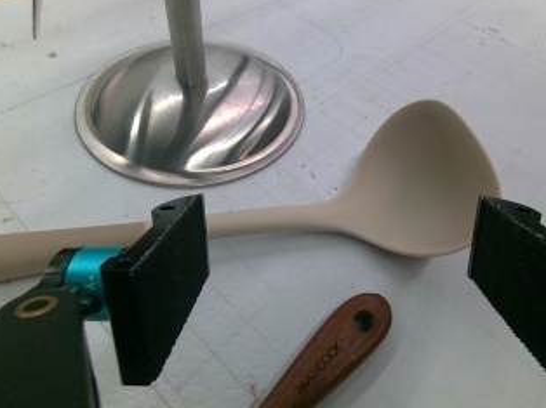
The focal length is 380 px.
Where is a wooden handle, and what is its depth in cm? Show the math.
Pixel: (352, 332)
Endpoints: (310, 341), (348, 374)
Apparent size = sqrt((348 - 310)^2 + (374 - 341)^2) = 50 px
Physical size ≈ 2.0 cm
Depth = focal length * physical size / apparent size = 380 * 2.0 / 50 = 15.2 cm
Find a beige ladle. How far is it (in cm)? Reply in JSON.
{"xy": [404, 209], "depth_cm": 20.9}
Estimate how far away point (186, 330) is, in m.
0.169
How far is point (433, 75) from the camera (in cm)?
31.3
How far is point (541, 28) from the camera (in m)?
0.390
